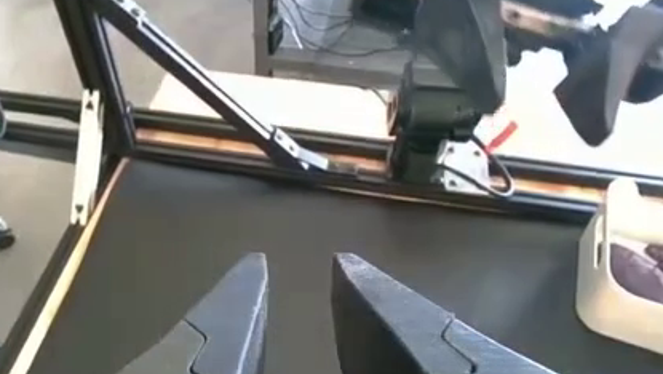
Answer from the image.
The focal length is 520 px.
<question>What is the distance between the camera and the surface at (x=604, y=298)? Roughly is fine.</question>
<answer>51 centimetres</answer>
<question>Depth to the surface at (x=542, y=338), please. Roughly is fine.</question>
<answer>53 centimetres</answer>
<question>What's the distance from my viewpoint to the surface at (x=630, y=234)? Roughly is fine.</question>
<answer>61 centimetres</answer>
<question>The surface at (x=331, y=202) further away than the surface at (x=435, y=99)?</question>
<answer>Yes</answer>
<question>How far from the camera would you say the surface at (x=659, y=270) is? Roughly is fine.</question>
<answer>55 centimetres</answer>
